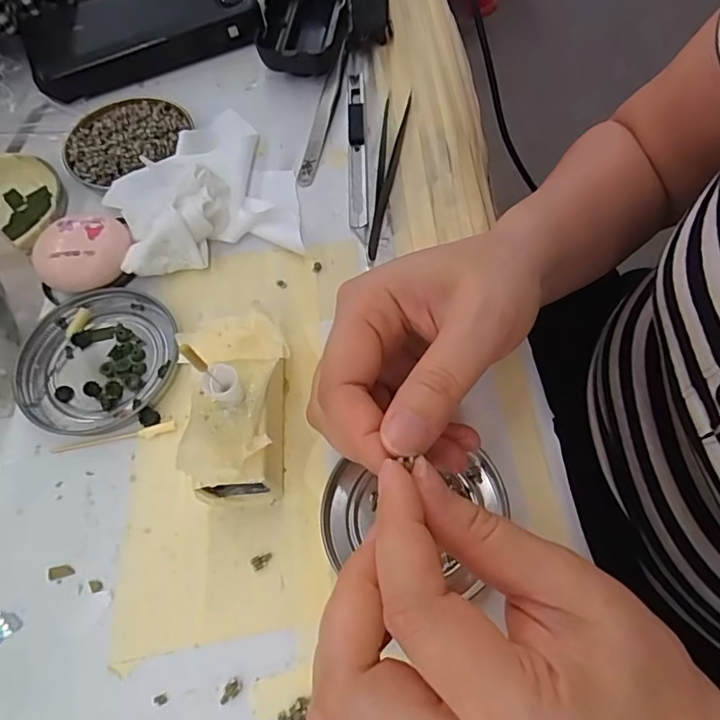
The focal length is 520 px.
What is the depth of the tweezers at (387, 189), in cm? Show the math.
Edge pixels: (409, 93), (369, 261)
Physical size parallel to the image plane ≈ 10.5 cm
Size in the image = sqrt((409 - 369)^2 + (261 - 93)^2) = 173 px
Distance from the camera = focal length * physical size / size in the image = 520 * 10.5 / 173 = 31.6 cm
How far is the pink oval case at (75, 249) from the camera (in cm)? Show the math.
Edge pixels: (31, 252), (127, 252)
Physical size parallel to the image plane ≈ 5.3 cm
Size in the image = 127 - 31 = 96 px
Distance from the camera = focal length * physical size / size in the image = 520 * 5.3 / 96 = 28.7 cm
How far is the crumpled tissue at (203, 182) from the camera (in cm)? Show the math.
Edge pixels: (104, 206), (295, 177)
Physical size parallel to the image plane ≈ 11.4 cm
Size in the image = sqrt((295 - 104)^2 + (206 - 177)^2) = 193 px
Distance from the camera = focal length * physical size / size in the image = 520 * 11.4 / 193 = 30.7 cm
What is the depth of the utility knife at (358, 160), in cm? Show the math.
Edge pixels: (360, 73), (360, 242)
Physical size parallel to the image plane ≈ 10.5 cm
Size in the image = 242 - 73 = 169 px
Distance from the camera = focal length * physical size / size in the image = 520 * 10.5 / 169 = 32.3 cm
